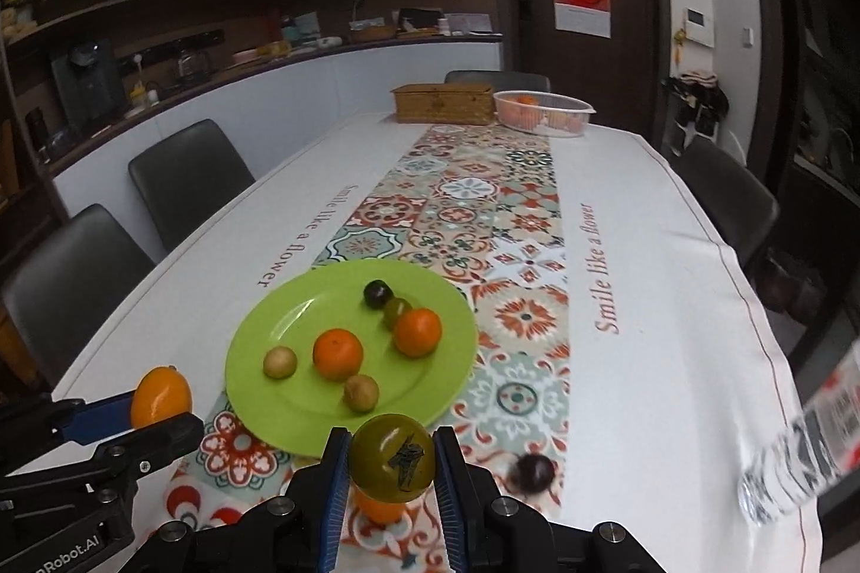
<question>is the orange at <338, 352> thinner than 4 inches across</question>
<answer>Yes</answer>
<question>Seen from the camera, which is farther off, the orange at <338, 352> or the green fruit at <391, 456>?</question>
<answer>orange</answer>
